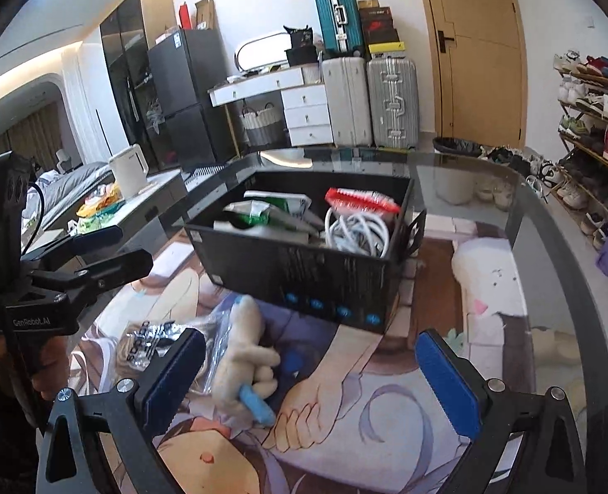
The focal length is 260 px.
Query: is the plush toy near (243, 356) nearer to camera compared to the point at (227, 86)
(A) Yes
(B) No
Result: A
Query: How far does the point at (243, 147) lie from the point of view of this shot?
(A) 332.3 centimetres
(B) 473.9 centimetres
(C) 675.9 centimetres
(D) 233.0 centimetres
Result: D
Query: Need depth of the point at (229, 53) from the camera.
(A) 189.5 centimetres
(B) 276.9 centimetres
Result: A
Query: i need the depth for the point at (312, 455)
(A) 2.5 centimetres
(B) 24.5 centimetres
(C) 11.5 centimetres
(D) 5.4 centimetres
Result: C
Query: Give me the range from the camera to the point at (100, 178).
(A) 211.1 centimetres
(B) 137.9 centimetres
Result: B
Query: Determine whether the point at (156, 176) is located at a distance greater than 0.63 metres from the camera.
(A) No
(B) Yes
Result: B
